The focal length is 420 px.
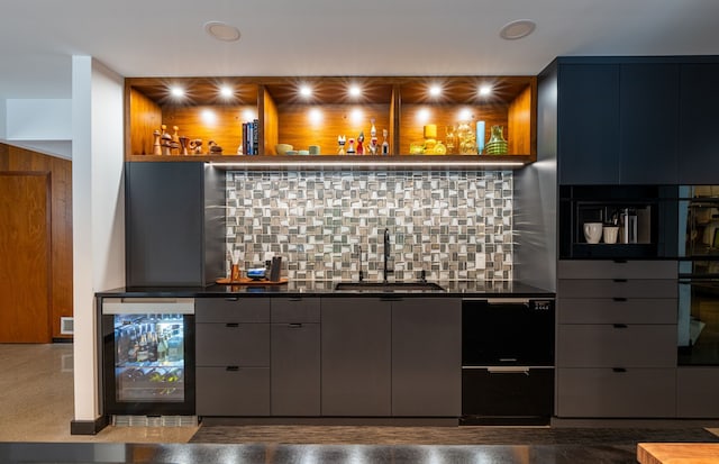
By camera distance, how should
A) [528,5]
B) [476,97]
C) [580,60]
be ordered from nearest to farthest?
[528,5] < [580,60] < [476,97]

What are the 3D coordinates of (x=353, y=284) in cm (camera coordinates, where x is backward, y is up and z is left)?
(-342, -43, 5)

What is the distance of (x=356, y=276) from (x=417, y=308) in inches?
32.3

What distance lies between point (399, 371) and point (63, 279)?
14.5 feet

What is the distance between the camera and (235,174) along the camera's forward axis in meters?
3.53

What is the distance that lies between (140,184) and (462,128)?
98.5 inches

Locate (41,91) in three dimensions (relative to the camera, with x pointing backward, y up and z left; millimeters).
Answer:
(-3506, 1186, 2689)

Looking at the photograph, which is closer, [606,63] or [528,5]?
[528,5]

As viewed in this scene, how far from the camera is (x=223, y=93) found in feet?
10.7

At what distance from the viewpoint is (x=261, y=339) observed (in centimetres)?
283

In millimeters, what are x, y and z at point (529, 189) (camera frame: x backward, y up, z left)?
(-3182, 327, -1304)

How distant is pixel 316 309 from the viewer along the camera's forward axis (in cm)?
283

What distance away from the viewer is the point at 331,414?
2.83m

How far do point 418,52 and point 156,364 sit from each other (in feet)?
9.09

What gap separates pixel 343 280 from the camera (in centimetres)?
351

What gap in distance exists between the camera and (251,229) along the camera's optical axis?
3.53 metres

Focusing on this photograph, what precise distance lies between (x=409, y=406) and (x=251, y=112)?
8.55 feet

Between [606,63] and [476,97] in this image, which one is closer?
[606,63]

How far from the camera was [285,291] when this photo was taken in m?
2.89

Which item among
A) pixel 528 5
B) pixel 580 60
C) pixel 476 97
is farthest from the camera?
pixel 476 97

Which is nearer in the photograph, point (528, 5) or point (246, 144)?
point (528, 5)

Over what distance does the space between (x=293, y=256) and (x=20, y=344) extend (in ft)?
12.8

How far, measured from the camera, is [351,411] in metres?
2.83
